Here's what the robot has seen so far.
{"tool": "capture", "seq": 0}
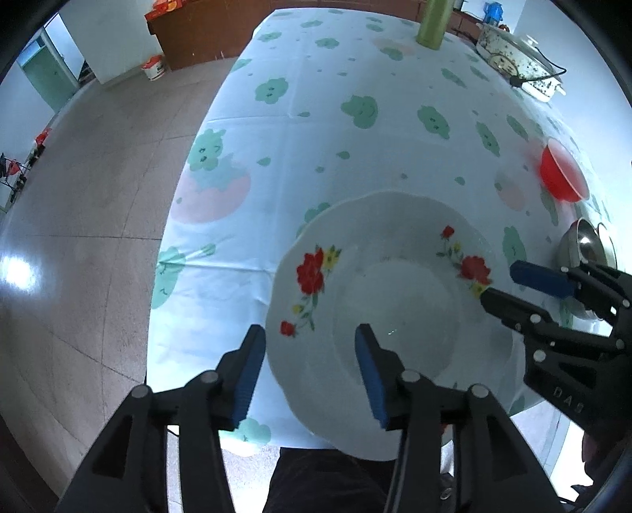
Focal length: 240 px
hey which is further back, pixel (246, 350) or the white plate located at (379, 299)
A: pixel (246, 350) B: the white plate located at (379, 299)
B

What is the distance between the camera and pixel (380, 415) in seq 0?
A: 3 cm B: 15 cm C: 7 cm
C

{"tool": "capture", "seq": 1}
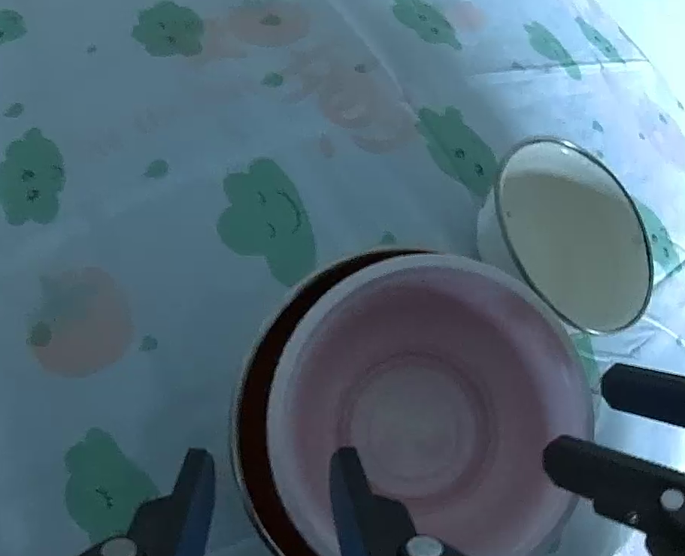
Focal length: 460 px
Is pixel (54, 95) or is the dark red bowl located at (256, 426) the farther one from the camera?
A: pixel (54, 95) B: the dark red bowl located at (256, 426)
A

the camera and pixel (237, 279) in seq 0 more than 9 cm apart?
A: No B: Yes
B

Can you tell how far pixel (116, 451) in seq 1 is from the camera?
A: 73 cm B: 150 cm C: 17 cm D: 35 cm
C

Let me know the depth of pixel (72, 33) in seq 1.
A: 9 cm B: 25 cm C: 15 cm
B

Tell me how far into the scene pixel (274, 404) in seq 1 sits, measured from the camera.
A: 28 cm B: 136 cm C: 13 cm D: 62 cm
C

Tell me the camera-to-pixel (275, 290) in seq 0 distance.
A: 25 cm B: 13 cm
B

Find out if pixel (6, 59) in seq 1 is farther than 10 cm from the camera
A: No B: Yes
B

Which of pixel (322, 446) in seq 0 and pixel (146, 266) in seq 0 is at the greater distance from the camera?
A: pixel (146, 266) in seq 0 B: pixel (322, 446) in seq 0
A

